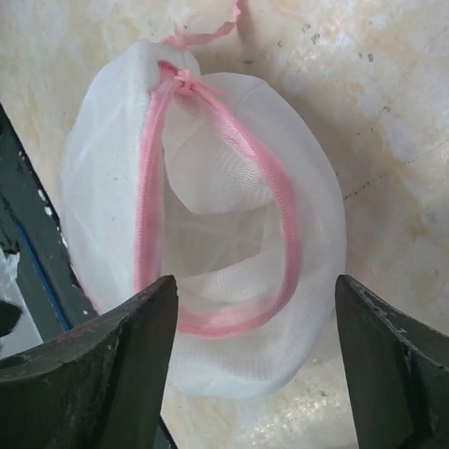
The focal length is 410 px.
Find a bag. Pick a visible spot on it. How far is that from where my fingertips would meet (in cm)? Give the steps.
Where the fingertips would meet: pixel (256, 283), depth ≈ 14.9 cm
Bag: pixel (212, 238), depth ≈ 17.8 cm
Forward = object depth - fingertip depth = 17.8 - 14.9 = 2.9 cm
Right of the fingertips ≈ -2.0 cm
Down from the fingertips ≈ -1.6 cm
Straight-line distance = √(forward² + right² + down²) = √(2.9² + (-2.0)² + (-1.6)²) = 3.9 cm
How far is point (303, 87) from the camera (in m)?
0.188
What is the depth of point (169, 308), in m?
0.134
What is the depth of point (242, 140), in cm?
14.4
